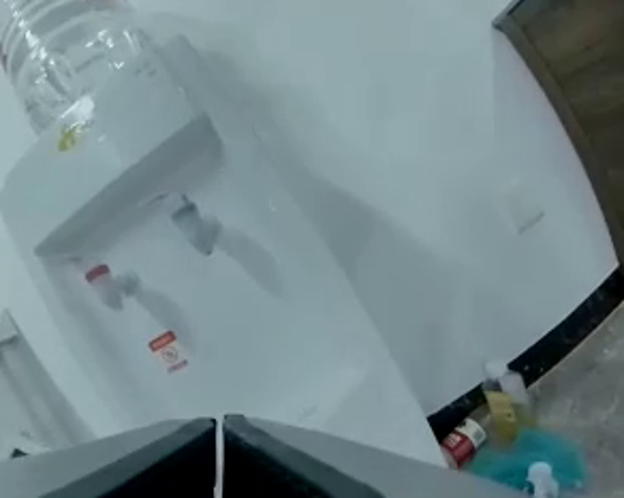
**What distance is the point at (x=9, y=86) from the camera at?**
Around 52.7 cm.

**What's the camera depth reading for the whole dispenser located at (x=154, y=246)? Write "n/a" for anything that's not in the picture.**
Around 30.7 cm.

**depth of the point at (x=451, y=139)**
Around 64.6 cm.

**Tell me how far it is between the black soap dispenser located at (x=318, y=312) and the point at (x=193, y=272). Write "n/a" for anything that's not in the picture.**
n/a

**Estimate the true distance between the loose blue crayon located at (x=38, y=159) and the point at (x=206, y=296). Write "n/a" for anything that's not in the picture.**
n/a

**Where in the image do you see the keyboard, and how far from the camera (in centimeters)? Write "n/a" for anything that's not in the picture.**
n/a

